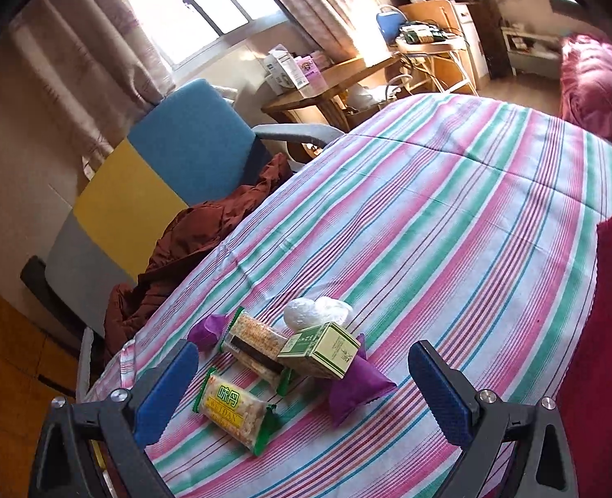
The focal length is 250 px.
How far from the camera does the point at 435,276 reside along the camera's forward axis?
0.699 feet

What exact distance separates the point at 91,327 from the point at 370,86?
165.2cm

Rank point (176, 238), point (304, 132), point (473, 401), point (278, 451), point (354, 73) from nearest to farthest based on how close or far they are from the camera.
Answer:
point (473, 401), point (278, 451), point (176, 238), point (304, 132), point (354, 73)

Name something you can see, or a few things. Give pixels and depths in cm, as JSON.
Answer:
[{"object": "white wad", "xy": [316, 313], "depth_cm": 21.1}, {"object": "small green box", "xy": [320, 349], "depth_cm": 15.7}]

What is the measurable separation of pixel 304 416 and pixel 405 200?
0.264m

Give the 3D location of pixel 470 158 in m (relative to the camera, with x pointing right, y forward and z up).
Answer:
(0.225, 0.278, 0.129)

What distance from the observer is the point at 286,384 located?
207 millimetres

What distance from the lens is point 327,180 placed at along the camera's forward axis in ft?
1.327

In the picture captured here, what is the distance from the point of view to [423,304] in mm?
202

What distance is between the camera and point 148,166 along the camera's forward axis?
76.9cm

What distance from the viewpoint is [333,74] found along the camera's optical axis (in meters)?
0.913

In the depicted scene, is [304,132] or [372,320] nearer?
[372,320]

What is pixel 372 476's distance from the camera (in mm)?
125

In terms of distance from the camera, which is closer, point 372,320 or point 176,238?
point 372,320

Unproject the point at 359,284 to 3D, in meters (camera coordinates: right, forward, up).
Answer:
(0.054, 0.253, -0.036)

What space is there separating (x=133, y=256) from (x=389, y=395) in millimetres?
1003

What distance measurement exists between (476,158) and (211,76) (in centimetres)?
120.0

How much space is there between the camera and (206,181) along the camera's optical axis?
0.869 metres
